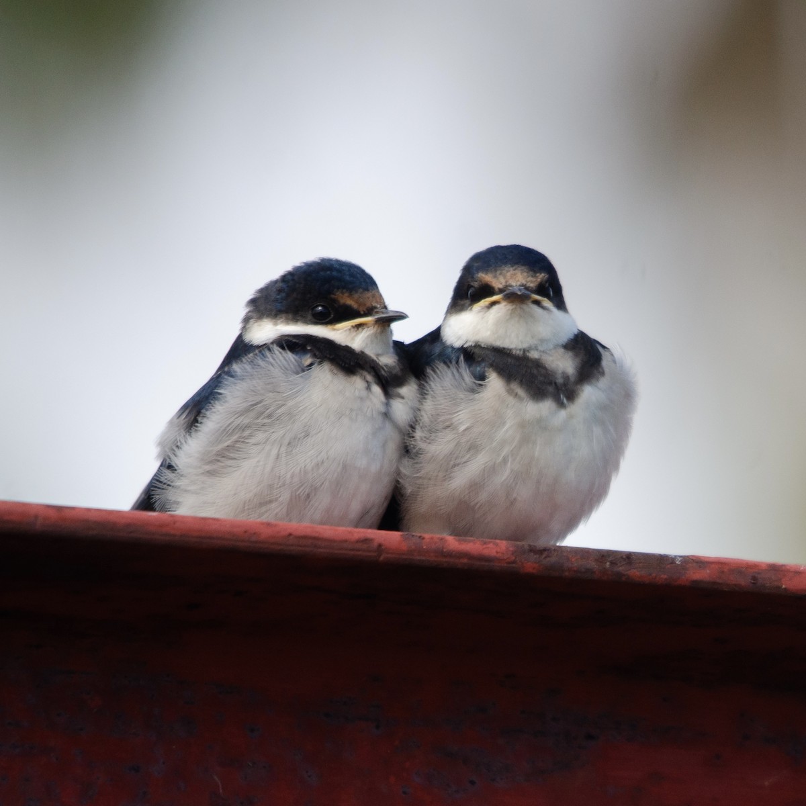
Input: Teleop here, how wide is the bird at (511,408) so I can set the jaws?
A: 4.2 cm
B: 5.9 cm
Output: A
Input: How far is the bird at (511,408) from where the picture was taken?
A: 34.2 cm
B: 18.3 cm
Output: A
